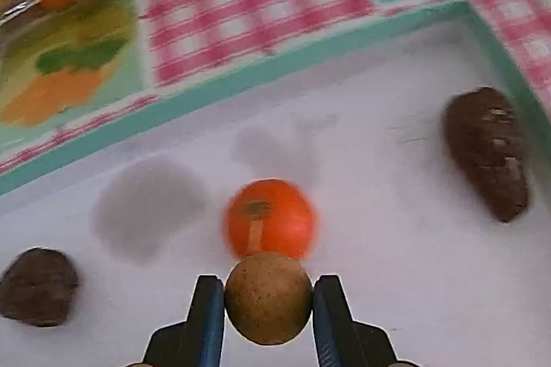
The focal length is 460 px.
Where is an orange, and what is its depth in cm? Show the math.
Pixel: (269, 217)
Edge pixels: (224, 218), (317, 220)
Span in the image = sqrt((317 - 224)^2 + (220 - 218)^2) = 93 px
True span ≈ 3.6 cm
Distance = focal length * true span / span in the image = 460 * 3.6 / 93 = 17.8 cm
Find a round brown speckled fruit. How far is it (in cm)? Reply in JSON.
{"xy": [269, 299], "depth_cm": 12.0}
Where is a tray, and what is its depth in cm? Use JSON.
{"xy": [488, 318], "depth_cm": 16.3}
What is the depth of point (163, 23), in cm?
25.9
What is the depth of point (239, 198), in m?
0.178
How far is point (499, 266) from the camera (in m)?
0.170
